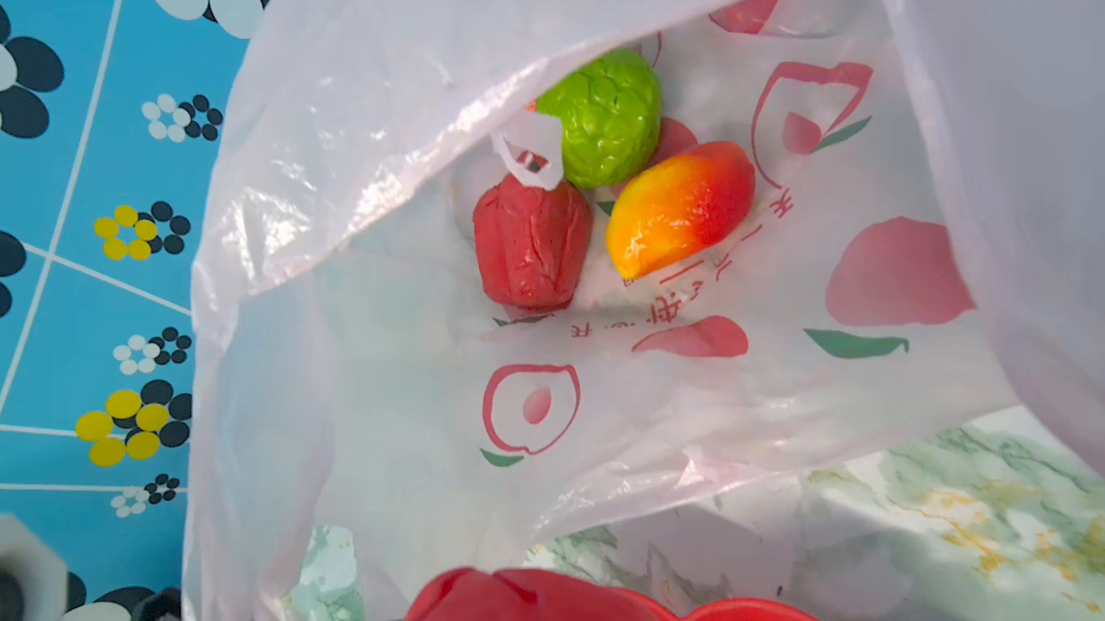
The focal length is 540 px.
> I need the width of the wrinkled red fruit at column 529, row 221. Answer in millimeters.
69 millimeters
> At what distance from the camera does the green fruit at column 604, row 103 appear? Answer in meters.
0.287 meters
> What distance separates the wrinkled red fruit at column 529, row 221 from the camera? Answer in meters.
0.317 meters
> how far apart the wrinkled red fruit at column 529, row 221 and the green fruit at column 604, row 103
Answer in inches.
2.8 inches
